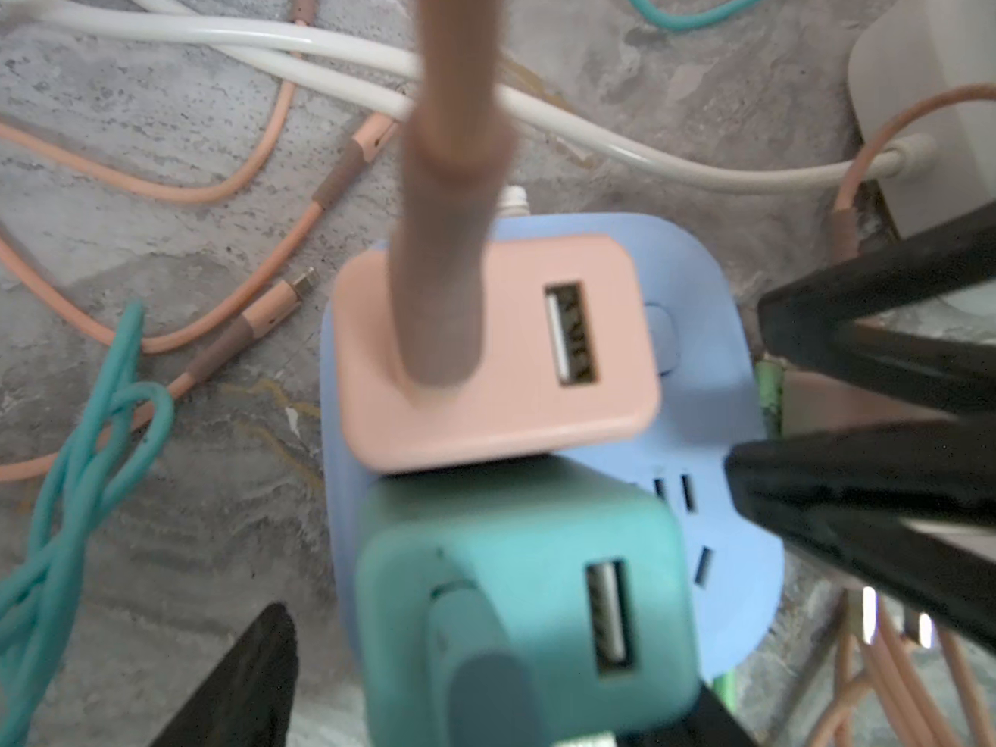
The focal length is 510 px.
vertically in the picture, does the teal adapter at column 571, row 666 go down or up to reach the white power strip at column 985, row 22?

up

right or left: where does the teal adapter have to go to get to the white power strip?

right

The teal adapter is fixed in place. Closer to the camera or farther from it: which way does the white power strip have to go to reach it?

closer

